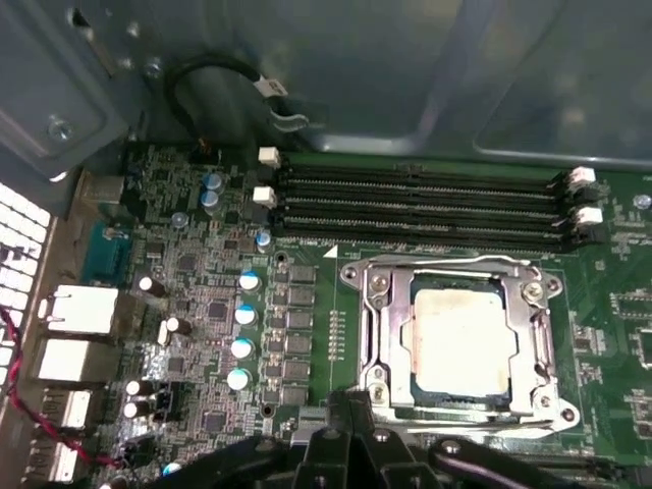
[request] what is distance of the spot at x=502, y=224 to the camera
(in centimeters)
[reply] 19
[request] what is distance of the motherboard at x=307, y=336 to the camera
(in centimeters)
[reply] 17
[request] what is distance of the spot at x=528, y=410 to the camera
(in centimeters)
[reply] 17
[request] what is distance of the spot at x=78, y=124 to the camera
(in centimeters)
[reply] 13
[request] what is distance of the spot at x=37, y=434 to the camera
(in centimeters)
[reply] 15
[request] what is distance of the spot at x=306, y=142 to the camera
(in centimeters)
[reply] 20
